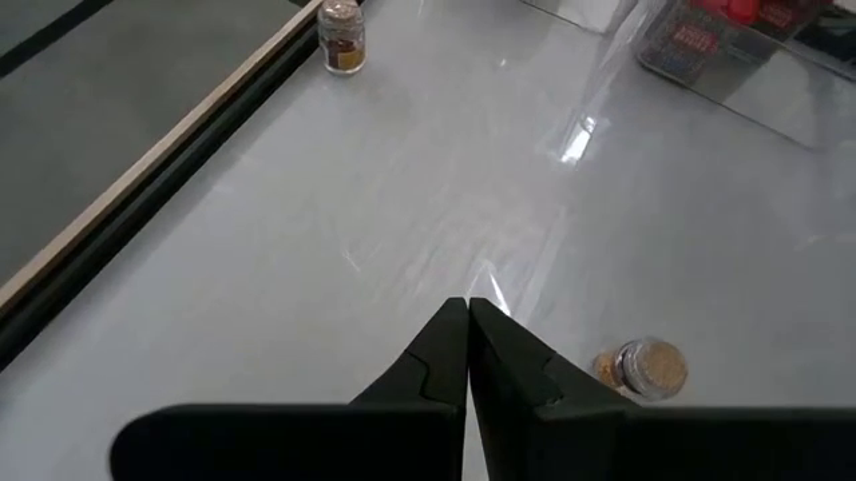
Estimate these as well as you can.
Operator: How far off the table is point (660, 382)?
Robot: Its height is 0.058 meters.
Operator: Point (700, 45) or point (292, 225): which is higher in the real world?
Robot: It's point (700, 45).
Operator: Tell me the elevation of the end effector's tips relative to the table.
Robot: I'd estimate 0.212 meters.
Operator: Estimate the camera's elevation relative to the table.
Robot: The camera is at 0.318 meters.
